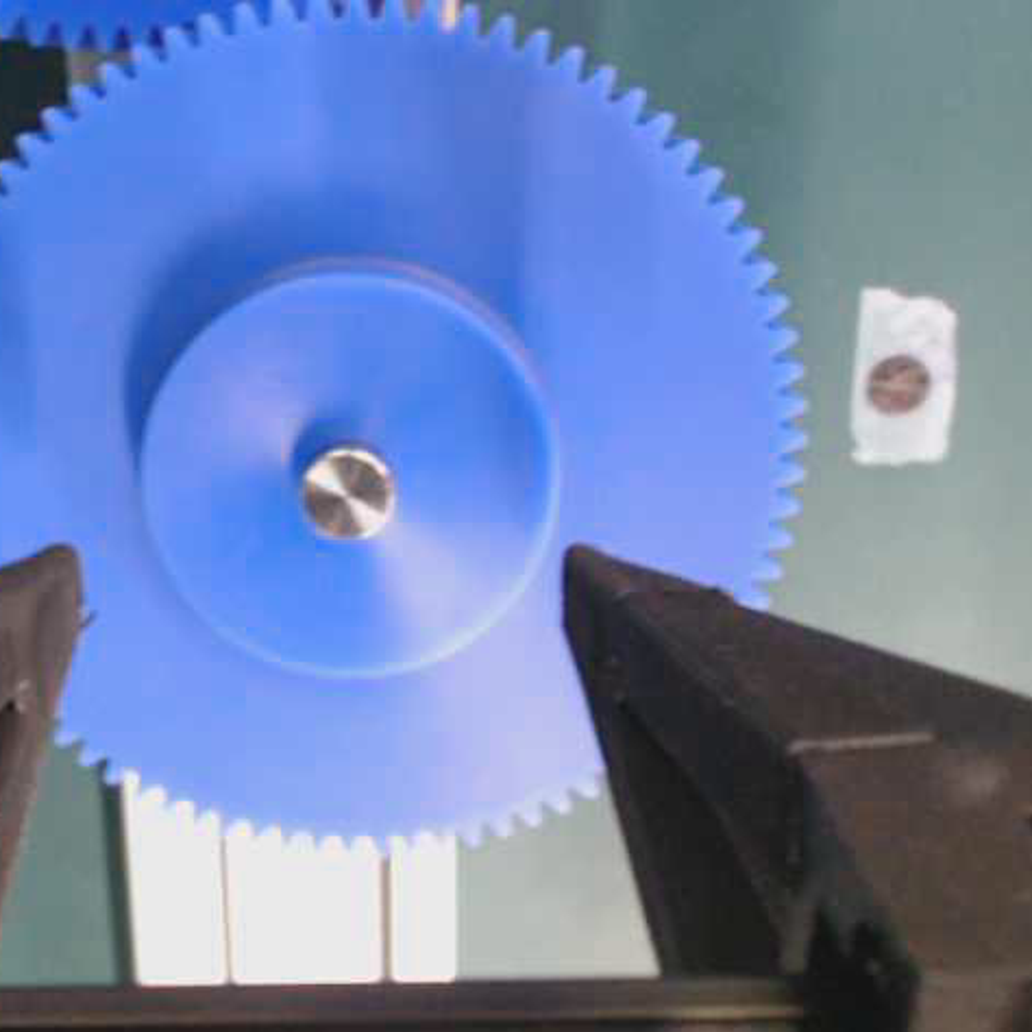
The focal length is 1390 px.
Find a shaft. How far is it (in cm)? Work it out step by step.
Position in the image: (347, 490)
Opposite edges: (349, 445), (349, 538)
Size in pixels = 538 - 445 = 93 px
True size ≈ 1.2 cm
Distance from the camera = focal length * true size / size in pixels = 1390 * 1.2 / 93 = 17.9 cm
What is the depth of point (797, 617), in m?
0.263
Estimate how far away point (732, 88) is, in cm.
23.4
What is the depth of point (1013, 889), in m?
0.088
